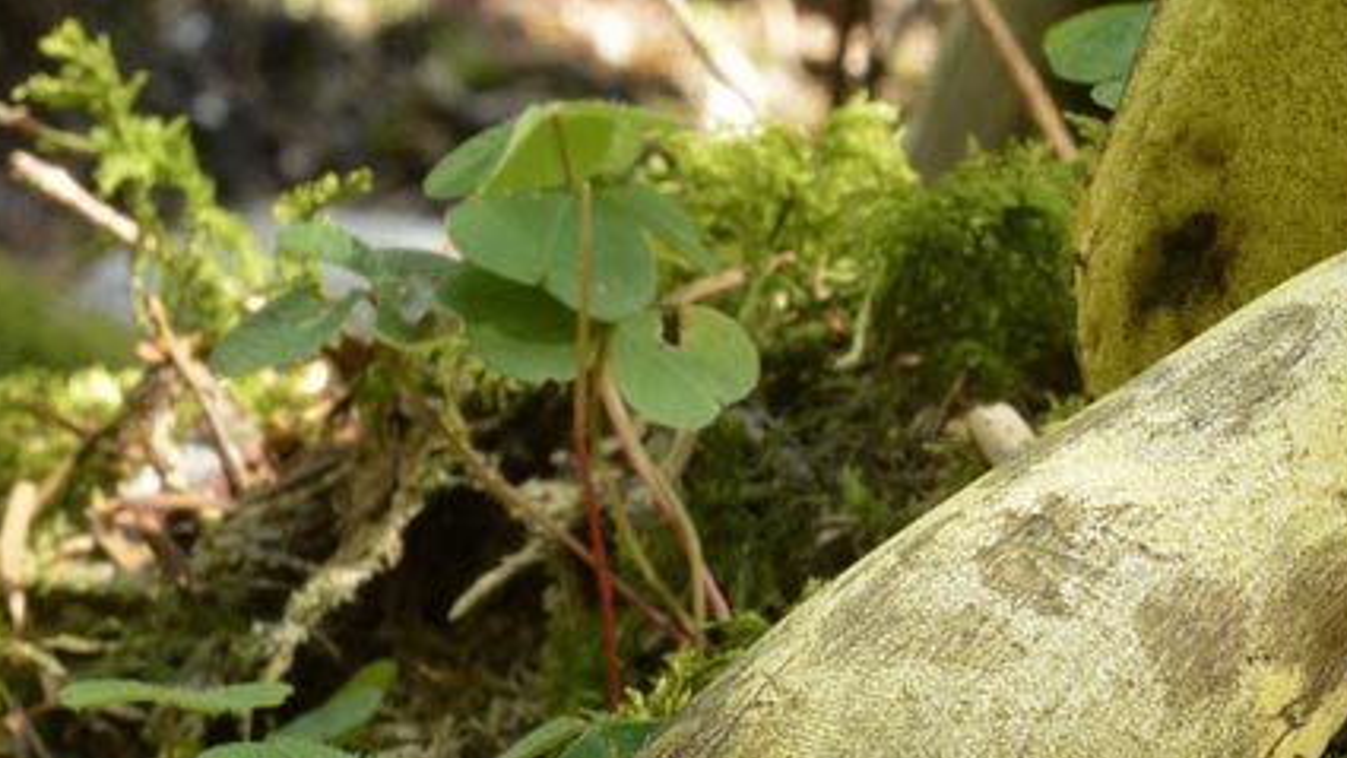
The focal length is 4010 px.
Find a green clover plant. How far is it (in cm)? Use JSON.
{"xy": [549, 312], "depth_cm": 41.5}
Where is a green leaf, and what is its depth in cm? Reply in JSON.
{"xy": [546, 150], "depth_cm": 41.3}
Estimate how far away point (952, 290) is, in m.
0.469
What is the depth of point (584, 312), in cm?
40.4
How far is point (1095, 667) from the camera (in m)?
0.331
